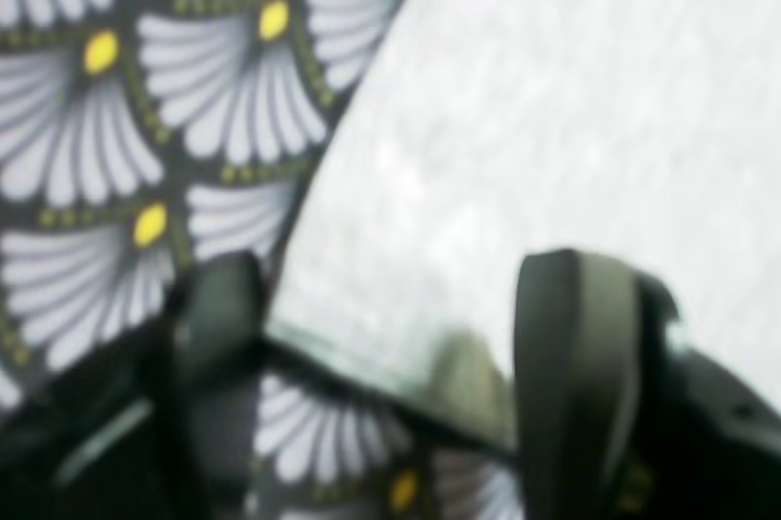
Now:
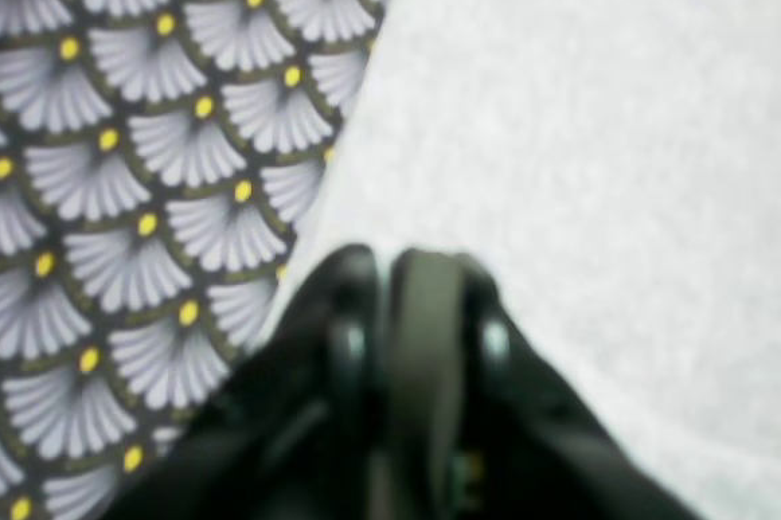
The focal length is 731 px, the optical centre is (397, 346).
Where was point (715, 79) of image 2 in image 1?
out of view
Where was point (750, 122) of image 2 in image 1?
out of view
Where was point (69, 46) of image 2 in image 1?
out of view
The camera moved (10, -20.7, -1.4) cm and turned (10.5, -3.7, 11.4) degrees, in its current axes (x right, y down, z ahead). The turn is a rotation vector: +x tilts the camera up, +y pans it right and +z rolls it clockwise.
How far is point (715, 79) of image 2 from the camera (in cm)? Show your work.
In image 1: out of view, so can't triangulate
Depth ≈ 24.3 cm
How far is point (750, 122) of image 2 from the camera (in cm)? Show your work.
In image 1: out of view, so can't triangulate
Depth ≈ 24.2 cm
